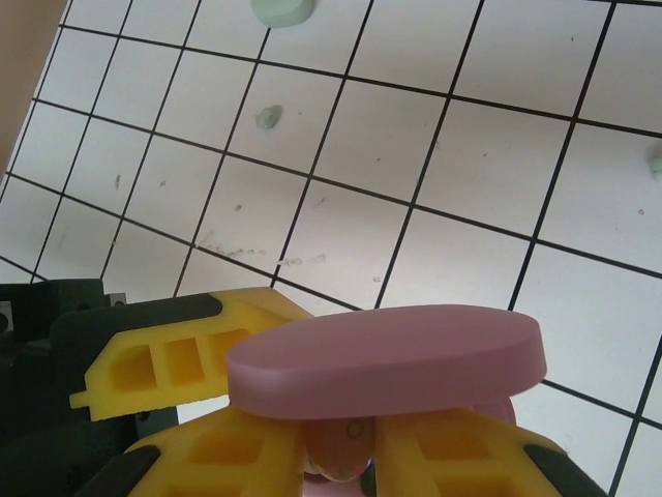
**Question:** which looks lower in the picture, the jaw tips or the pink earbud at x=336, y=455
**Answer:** The pink earbud at x=336, y=455.

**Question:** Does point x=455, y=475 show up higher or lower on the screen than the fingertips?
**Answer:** Lower.

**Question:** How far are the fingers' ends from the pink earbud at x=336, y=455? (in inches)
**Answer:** 0.4 inches.

